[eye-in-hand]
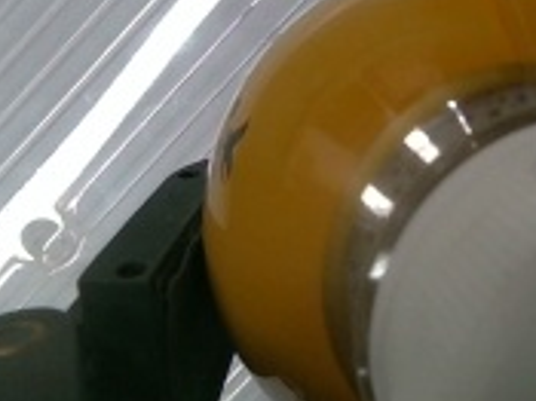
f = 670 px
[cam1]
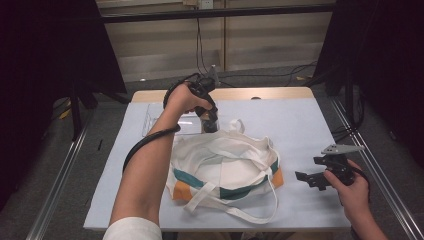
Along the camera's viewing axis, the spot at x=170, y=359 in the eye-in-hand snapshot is 8.7 cm out.
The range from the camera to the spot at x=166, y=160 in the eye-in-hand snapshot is 22.0 cm.
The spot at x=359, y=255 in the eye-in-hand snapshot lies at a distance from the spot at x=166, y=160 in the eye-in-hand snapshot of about 15.3 cm.
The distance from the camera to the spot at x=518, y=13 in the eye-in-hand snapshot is 7.7 cm.
